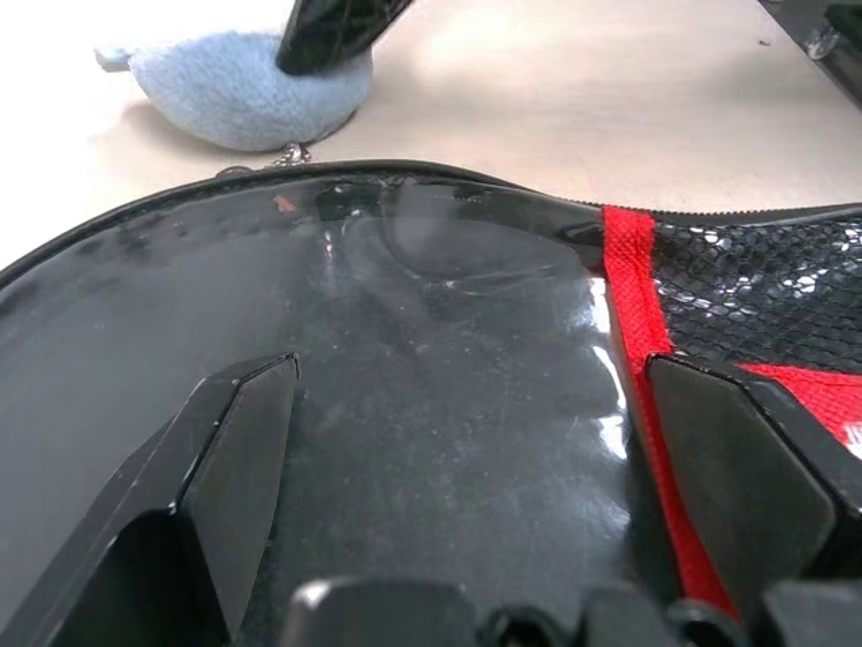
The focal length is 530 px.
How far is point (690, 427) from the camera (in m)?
0.091
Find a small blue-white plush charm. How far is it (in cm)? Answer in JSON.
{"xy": [217, 84], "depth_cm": 17.1}
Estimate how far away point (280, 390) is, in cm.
10.0
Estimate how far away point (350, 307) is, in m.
0.123
